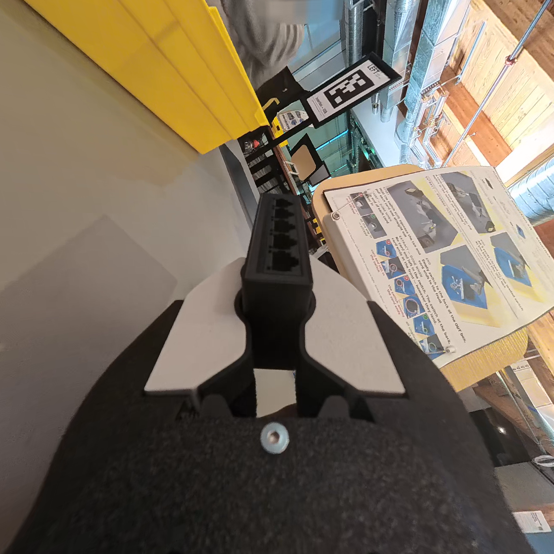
<question>Which object, the spot at pixel x=41, y=129 or the black five-port switch located at x=277, y=243, has more distance to the camera?
(1) the spot at pixel x=41, y=129
(2) the black five-port switch located at x=277, y=243</question>
<answer>(1) the spot at pixel x=41, y=129</answer>
<question>How far is the black five-port switch located at x=277, y=243 from the spot at pixel x=474, y=5?
(1) 718.3 in
(2) 351.0 in
(3) 171.6 in
(4) 83.8 in</question>
<answer>(3) 171.6 in</answer>
<question>Estimate the distance from the camera to the spot at pixel x=464, y=231.
(1) 14.8 in
(2) 4.2 in
(3) 2.3 in
(4) 7.9 in</question>
<answer>(1) 14.8 in</answer>
<question>How far apart, point to point, are the spot at pixel x=87, y=108 and the spot at pixel x=233, y=204?
(1) 2.7 in
(2) 4.8 in
(3) 8.7 in</question>
<answer>(3) 8.7 in</answer>
<question>depth of the spot at pixel x=87, y=108
(1) 6.5 in
(2) 4.2 in
(3) 2.8 in</question>
<answer>(1) 6.5 in</answer>
<question>Where along the depth axis is the spot at pixel x=233, y=204, counting from the camera?
(1) 70.4 in
(2) 14.9 in
(3) 153.2 in
(4) 32.4 in</question>
<answer>(2) 14.9 in</answer>
<question>Find the real distance, not the image one, between the spot at pixel x=464, y=231 and the spot at pixel x=144, y=181.
(1) 8.5 in
(2) 37.4 in
(3) 4.0 in
(4) 17.8 in</question>
<answer>(4) 17.8 in</answer>
